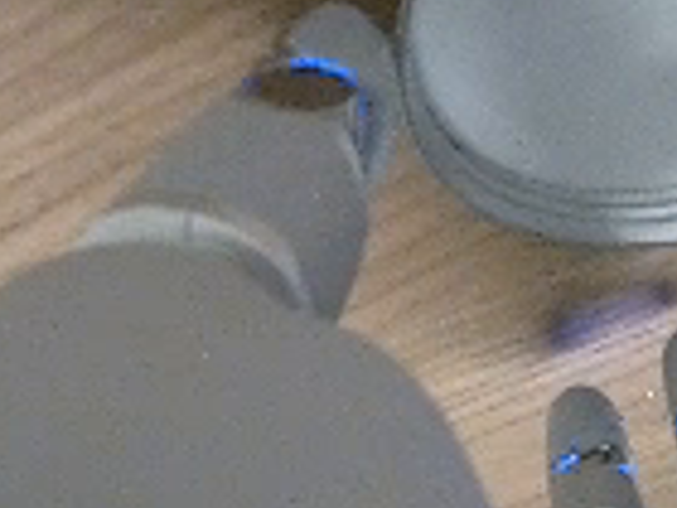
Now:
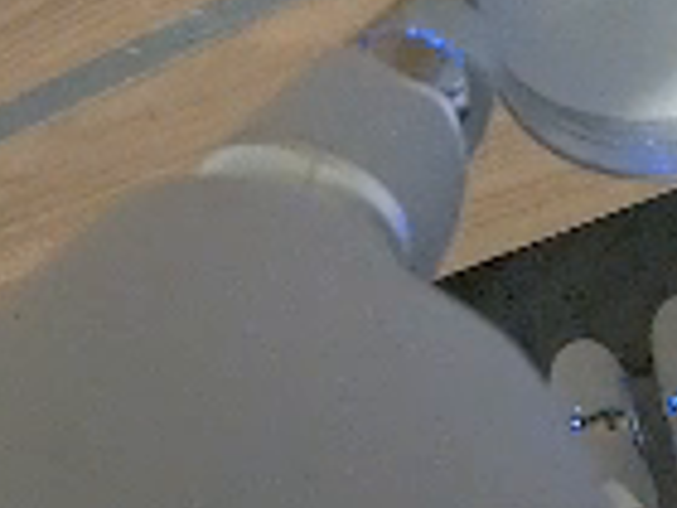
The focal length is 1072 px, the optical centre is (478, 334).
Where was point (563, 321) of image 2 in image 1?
out of view
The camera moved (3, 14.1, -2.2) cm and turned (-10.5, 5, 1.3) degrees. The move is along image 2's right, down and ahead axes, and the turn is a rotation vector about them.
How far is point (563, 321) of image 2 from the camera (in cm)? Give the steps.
Match in image 1: out of view, so can't triangulate
Depth ≈ 70.0 cm
